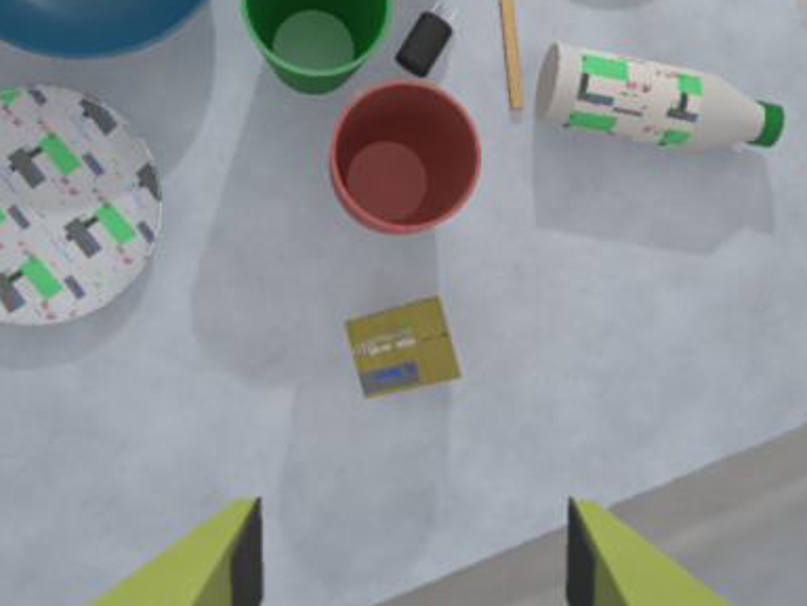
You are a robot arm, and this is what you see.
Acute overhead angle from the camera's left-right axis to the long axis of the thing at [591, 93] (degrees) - 9 deg
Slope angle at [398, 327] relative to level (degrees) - 33 deg
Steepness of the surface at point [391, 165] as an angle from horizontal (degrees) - 0 deg
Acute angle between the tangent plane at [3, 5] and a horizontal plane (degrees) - 48 deg
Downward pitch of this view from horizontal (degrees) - 83 deg
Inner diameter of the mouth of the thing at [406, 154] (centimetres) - 7.8 centimetres
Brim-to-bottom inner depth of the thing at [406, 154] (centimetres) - 10.3 centimetres
